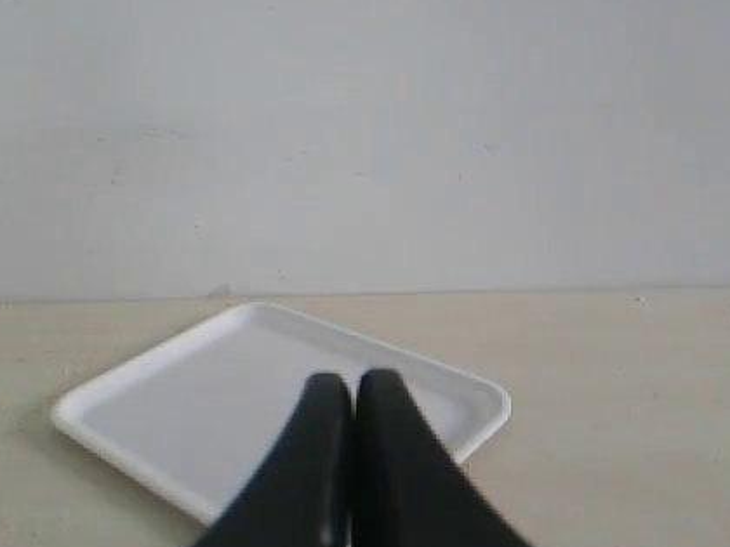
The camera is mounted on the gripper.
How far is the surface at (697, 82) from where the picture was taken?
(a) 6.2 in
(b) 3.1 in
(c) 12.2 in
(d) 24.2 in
(d) 24.2 in
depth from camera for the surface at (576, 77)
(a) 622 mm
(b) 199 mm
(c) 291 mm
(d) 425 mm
(a) 622 mm
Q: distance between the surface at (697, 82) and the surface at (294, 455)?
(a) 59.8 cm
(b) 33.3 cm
(a) 59.8 cm
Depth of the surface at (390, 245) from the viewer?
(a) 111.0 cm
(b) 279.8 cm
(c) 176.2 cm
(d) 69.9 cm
(d) 69.9 cm
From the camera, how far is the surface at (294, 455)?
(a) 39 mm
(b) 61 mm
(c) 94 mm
(c) 94 mm
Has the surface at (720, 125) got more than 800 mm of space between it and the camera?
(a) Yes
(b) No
(b) No
